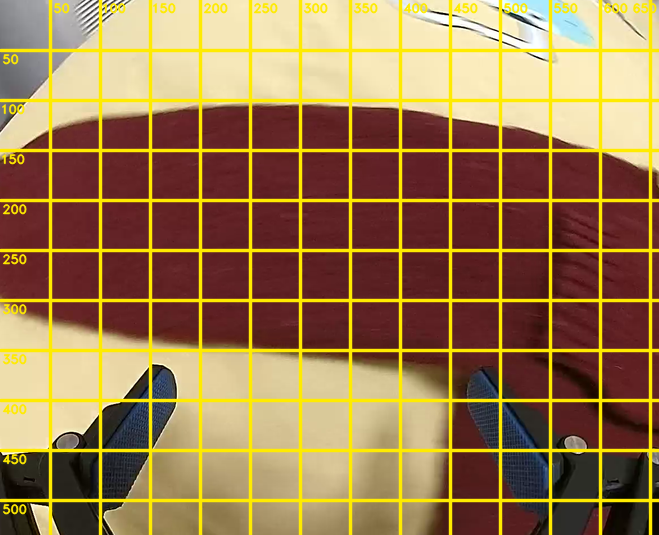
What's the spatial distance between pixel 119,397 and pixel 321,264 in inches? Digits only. 4.8
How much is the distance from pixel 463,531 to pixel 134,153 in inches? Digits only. 11.2
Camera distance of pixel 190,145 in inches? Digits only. 7.5
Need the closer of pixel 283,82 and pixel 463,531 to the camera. pixel 463,531
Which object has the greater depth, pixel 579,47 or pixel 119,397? pixel 579,47
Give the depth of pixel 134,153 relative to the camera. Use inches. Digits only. 7.4
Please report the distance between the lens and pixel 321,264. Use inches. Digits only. 6.5
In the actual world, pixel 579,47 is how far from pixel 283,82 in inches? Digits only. 16.3
